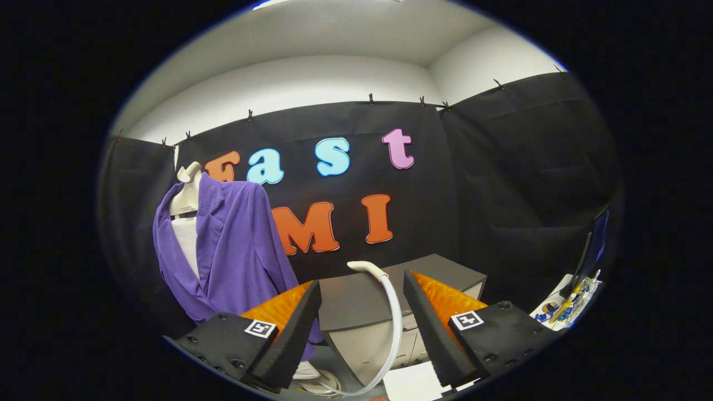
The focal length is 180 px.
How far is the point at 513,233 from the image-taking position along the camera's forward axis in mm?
866

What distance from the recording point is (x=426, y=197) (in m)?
1.181

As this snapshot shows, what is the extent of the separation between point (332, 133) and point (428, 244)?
3.446 feet

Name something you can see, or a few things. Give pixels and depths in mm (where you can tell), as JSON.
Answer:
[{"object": "white mannequin torso", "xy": [186, 192]}, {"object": "dark monitor", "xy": [596, 245]}, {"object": "purple jacket", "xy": [236, 245], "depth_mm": 327}, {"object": "grey cabinet", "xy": [356, 303], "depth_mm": 486}]

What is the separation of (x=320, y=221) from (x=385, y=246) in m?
0.442

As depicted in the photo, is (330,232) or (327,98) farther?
(327,98)

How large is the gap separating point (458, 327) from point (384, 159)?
114.8 cm

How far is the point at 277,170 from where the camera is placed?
96.1 cm

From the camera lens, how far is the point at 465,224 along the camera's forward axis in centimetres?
120.5

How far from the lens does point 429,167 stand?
1.203 meters

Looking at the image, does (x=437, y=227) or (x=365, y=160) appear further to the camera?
(x=437, y=227)

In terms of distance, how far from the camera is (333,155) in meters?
1.039

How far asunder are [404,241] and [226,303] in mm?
1055

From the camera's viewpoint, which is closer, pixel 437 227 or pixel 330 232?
pixel 330 232

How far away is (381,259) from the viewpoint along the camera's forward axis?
1.121m

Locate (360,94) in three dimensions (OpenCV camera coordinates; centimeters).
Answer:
(-0.7, -109.9, 126.0)

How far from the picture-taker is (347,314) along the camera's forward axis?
1.404 feet

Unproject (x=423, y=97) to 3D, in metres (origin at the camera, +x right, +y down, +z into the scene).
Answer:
(0.549, -1.133, 1.274)
